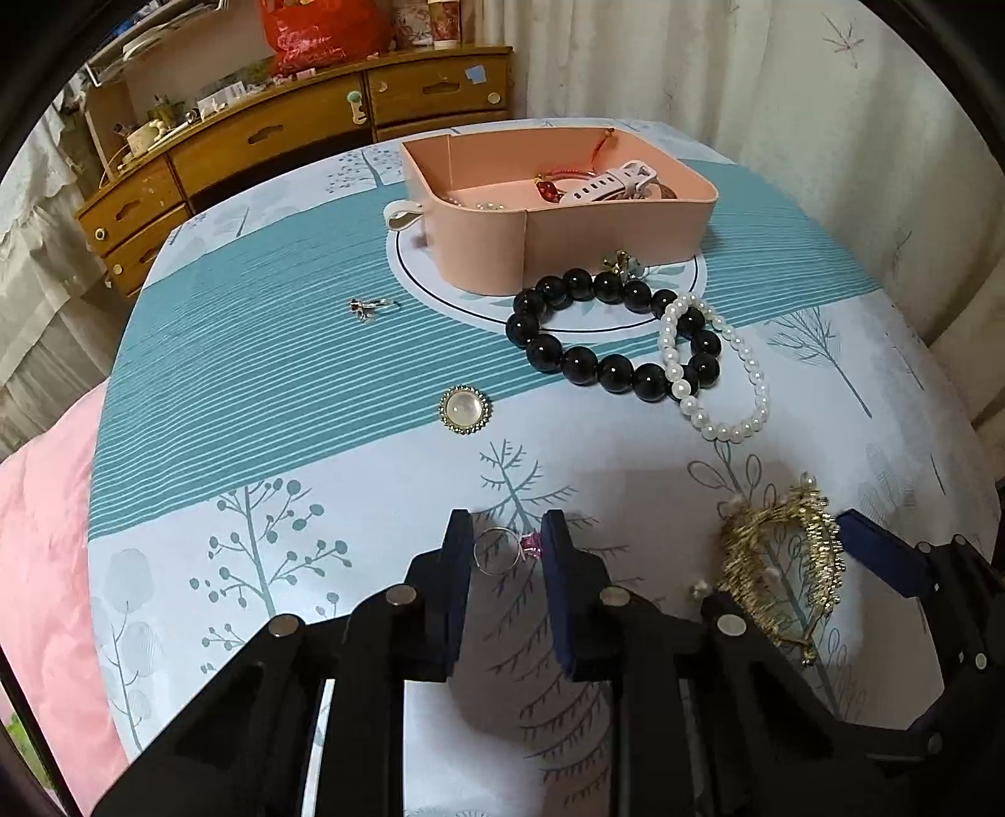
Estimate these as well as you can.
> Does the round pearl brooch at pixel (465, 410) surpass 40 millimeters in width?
nope
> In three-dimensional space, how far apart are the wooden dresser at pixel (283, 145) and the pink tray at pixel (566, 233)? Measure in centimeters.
88.6 centimeters
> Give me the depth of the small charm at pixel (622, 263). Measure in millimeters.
184 millimeters
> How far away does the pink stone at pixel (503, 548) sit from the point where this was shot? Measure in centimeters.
12.7 centimeters
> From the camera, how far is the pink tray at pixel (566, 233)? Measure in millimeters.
164 millimeters
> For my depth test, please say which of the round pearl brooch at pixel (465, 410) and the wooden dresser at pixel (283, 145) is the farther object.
the wooden dresser
